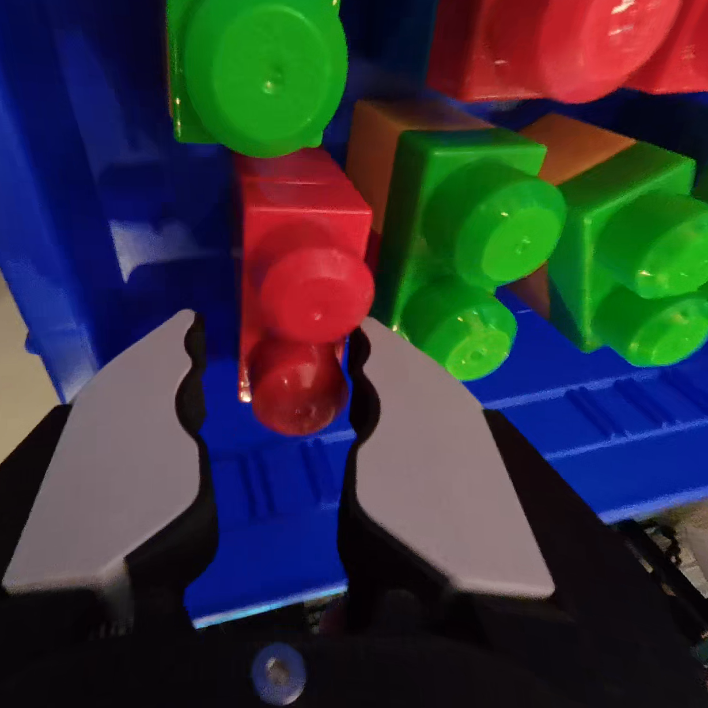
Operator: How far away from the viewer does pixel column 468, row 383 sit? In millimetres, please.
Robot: 206 millimetres.
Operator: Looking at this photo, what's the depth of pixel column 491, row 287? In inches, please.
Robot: 5.2 inches.
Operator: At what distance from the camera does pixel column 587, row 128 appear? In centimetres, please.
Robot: 16.7 centimetres.
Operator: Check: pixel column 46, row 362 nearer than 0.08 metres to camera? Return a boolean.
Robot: False
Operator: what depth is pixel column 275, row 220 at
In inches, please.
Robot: 4.2 inches.
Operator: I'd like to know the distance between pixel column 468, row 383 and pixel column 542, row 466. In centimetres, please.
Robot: 12.0 centimetres.
